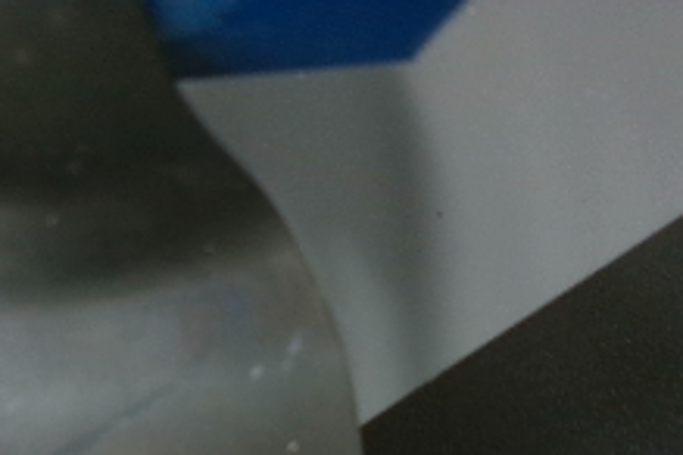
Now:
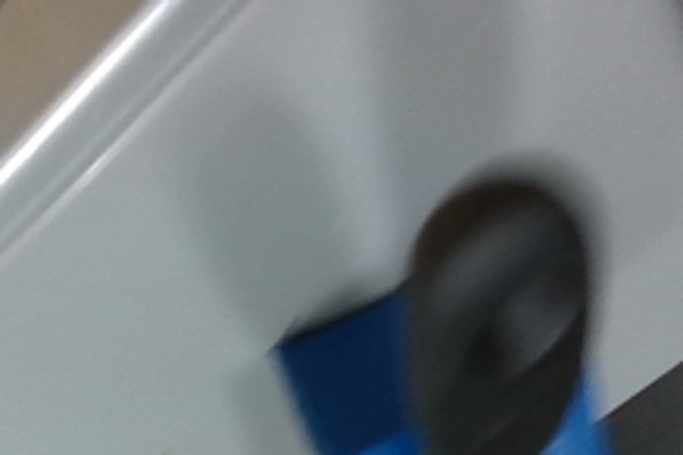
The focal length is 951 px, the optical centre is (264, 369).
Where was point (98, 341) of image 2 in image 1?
out of view
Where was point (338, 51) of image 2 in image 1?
out of view
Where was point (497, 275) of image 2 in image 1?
out of view
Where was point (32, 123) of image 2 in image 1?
out of view
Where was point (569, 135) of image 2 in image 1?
out of view
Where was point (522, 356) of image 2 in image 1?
out of view
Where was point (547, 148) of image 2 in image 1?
out of view
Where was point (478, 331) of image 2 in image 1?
out of view
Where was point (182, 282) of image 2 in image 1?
out of view
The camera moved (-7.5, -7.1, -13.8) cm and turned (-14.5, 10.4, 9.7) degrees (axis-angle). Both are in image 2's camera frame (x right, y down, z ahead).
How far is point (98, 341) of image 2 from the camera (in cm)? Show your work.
Same point in image 1: out of view, so can't triangulate
Depth by eye ≈ 17.7 cm
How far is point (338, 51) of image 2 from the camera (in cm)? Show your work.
Same point in image 1: out of view, so can't triangulate
Depth by eye ≈ 15.1 cm
